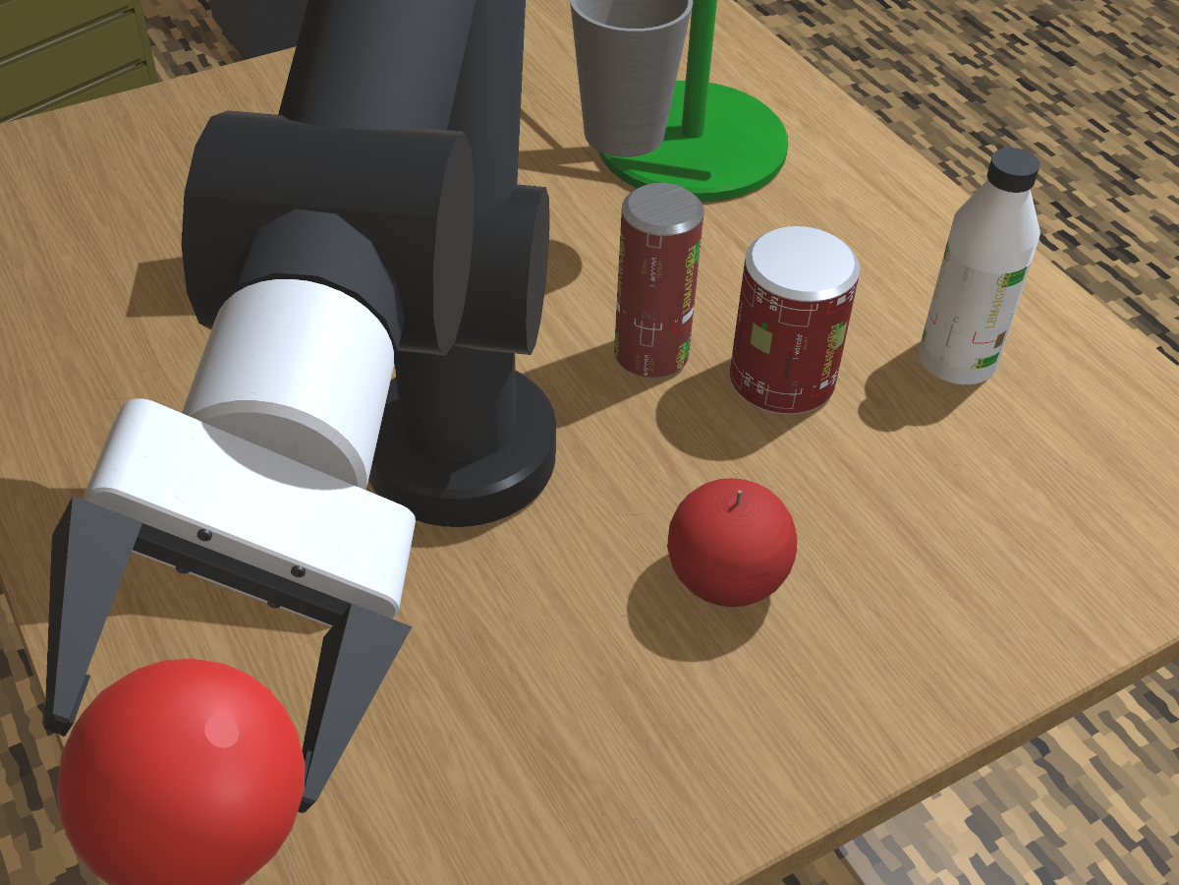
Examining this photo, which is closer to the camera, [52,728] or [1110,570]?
[52,728]

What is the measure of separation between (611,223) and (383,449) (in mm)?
317

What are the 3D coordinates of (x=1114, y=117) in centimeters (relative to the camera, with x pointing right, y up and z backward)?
(85.6, 52.9, -230.6)

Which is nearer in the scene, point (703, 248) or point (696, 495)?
point (696, 495)

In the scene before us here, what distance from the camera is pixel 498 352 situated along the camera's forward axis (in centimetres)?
83.4

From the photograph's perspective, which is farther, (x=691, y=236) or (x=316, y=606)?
(x=691, y=236)

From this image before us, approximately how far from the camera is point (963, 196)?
1.146 meters

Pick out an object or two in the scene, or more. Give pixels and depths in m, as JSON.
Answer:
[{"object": "bottle", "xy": [982, 272], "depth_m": 0.923}, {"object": "can", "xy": [793, 319], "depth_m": 0.903}]

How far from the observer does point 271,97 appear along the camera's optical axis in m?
1.216

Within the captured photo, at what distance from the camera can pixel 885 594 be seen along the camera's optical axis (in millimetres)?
866

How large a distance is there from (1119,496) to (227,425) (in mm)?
640

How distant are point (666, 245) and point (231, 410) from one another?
1.493 feet

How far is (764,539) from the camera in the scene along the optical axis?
31.93 inches

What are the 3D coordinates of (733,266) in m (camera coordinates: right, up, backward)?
(0.110, 0.133, -1.077)

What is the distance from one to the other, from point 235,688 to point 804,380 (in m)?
0.589

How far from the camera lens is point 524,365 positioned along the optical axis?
99.7 centimetres

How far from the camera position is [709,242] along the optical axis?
43.17 inches

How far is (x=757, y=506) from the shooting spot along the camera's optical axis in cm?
82.0
